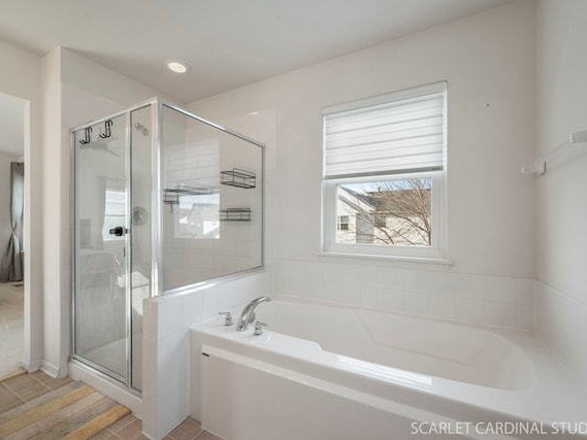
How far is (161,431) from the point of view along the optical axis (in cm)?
147

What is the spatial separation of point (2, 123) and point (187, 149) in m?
3.50

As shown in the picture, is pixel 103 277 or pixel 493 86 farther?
pixel 103 277

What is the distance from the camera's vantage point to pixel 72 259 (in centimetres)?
205

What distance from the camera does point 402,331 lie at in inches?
73.4

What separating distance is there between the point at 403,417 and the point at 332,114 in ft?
6.60

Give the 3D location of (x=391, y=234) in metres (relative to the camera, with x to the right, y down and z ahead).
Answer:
(0.75, 0.11, 2.05)

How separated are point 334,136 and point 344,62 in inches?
22.7

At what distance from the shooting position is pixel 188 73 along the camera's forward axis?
2.40 m

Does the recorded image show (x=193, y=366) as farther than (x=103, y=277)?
No

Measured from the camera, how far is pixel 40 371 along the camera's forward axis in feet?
6.76

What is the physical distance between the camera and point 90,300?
6.67 feet

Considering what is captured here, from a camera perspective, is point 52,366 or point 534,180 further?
point 52,366

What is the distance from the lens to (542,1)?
1.49 m

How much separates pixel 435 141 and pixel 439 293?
1.04 m

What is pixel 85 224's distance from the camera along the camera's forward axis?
2.07m

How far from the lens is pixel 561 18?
1.29 m

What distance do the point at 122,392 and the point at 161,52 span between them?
8.02ft

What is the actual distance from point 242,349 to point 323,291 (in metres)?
0.93

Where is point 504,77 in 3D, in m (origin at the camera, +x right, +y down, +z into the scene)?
(1.29, -0.87, 1.63)

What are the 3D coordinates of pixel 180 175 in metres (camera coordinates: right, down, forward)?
(-0.85, -0.33, 2.00)
